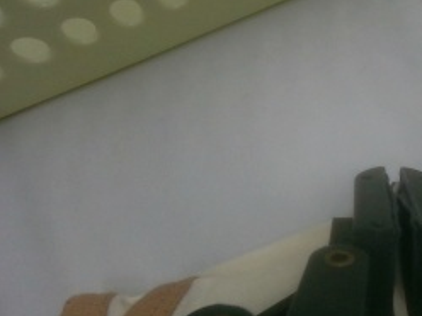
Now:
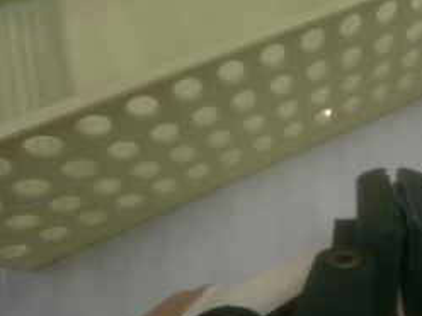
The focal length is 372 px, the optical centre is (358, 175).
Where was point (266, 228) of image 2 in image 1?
[226, 99]
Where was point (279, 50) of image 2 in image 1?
out of view
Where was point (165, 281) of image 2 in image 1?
[96, 162]
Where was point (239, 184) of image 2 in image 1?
[192, 47]
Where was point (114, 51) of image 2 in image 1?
out of view
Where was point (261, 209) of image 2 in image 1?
[220, 77]
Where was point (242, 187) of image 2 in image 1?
[196, 51]
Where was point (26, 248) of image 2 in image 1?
out of view
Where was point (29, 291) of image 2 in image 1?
out of view
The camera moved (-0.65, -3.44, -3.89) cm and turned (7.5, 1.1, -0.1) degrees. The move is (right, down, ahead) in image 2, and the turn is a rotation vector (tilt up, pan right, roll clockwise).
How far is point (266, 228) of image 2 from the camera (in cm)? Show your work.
Same point in image 1: (226, 99)
Lens distortion: small
With the camera's turn undone = (226, 99) rotated by (-7.5, -1.1, 0.1) degrees = (220, 148)
Disparity in y = 148 − 228 = -80 px
Pixels from centre = 148 − 175 = -27 px
Depth = (focal length × move down − pixels from centre × move ahead) / disparity = (372 × (-3.44) − (-27) × (-3.89)) / (-80) = (-1279.68 − 105.03) / (-80) = -1384.71 / (-80) = 17.3 cm
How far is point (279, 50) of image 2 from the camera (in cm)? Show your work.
Same point in image 1: out of view, so can't triangulate
Estimated depth ≈ 12.6 cm
